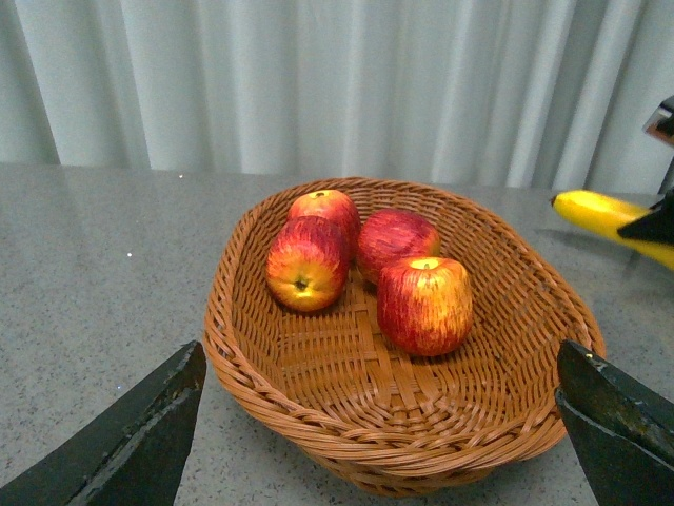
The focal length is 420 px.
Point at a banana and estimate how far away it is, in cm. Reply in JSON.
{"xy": [593, 211], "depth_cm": 41.9}
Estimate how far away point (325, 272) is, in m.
0.310
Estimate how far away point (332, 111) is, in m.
0.636
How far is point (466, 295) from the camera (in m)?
0.272
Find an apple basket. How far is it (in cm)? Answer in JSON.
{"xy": [401, 424], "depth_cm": 24.9}
